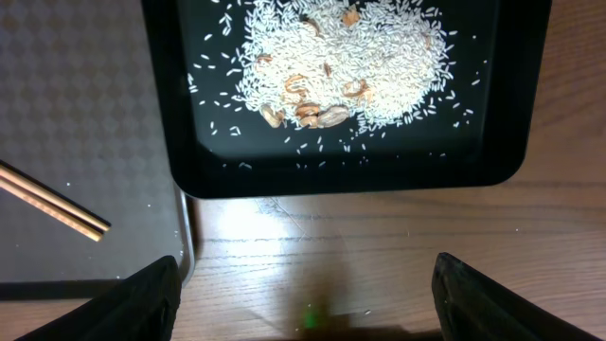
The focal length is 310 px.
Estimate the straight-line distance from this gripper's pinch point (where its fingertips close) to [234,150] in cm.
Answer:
19.0

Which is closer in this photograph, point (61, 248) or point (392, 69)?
point (392, 69)

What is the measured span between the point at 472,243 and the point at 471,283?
26.8cm

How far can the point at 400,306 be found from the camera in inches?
12.67

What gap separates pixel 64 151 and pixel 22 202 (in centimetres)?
6.9

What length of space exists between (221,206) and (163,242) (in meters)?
0.068

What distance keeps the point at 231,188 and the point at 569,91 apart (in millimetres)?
297

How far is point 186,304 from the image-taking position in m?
0.318

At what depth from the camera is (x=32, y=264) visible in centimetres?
30.0

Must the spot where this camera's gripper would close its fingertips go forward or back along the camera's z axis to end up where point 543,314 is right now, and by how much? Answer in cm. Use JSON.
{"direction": "back", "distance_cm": 3.9}

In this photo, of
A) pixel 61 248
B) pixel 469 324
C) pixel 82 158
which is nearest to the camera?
pixel 469 324

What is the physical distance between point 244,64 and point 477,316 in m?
0.230

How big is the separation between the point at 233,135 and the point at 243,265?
0.131 m

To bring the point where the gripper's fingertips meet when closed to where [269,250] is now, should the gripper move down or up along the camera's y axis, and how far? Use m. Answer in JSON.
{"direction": "down", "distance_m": 0.045}

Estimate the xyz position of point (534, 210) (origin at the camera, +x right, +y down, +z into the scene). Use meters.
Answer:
(0.224, 0.040, 0.291)

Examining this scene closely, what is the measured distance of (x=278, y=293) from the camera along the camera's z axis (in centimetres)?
31.5

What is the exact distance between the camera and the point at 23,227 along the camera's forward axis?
0.945ft

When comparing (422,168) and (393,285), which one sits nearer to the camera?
(422,168)

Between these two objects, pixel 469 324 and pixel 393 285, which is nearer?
pixel 469 324

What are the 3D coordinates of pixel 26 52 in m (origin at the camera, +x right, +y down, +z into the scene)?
(-0.218, -0.093, 0.244)

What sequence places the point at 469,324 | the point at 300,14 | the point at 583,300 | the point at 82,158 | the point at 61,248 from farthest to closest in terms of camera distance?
the point at 583,300
the point at 61,248
the point at 82,158
the point at 300,14
the point at 469,324

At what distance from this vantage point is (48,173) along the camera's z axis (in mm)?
273

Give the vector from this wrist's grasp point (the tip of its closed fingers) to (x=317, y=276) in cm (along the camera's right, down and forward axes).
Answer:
(1.8, 7.3, 21.5)

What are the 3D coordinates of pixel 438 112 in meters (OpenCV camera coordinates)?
(0.118, -0.048, 0.261)

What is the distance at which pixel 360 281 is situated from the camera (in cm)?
31.2

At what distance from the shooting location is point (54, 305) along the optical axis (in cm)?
31.6

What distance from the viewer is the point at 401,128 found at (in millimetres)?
264
